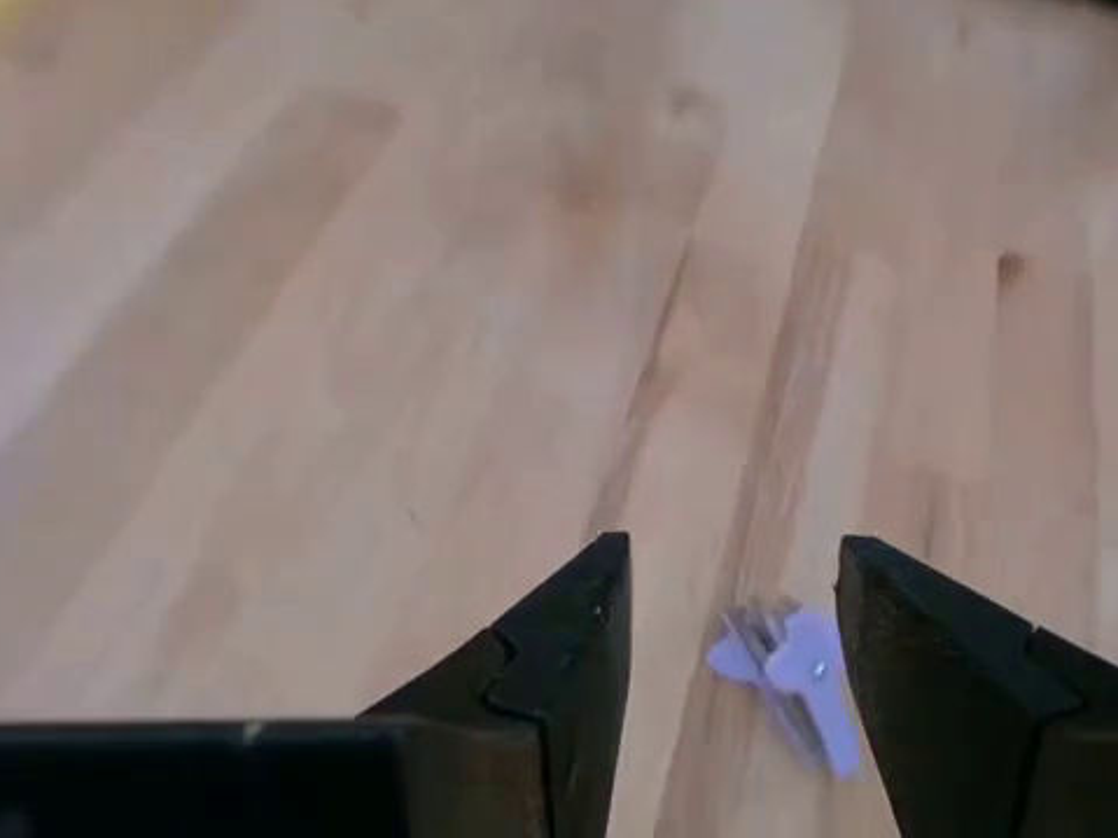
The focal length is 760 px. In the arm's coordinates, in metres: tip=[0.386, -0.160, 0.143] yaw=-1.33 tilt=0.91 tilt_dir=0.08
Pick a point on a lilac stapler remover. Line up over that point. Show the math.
Lilac stapler remover: pixel (801, 678)
Going straight down, the gripper lands at: (599, 727)
Gap right in the picture ≈ 0.051 m
Gap up in the picture ≈ 0.008 m
Picture right, in the arm's axes = (cos(yaw), sin(yaw)) = (cos(-1.33), sin(-1.33)) = (0.238, -0.971)
Picture up, in the arm's axes = (-sin(yaw), cos(yaw)) = (0.971, 0.238)
Move = gap right × picture right + gap up × picture up = 0.051 × (0.238, -0.971) + 0.008 × (0.971, 0.238) = (0.020, -0.048) m
New position = tip + move = (0.386, -0.160) + (0.020, -0.048) = (0.406, -0.208) m
Length of the move = √(0.020² + (-0.048)²) = 0.052 m
Lined up before moving (within 0.02 m)? 0.052 ≥ 0.02, so no
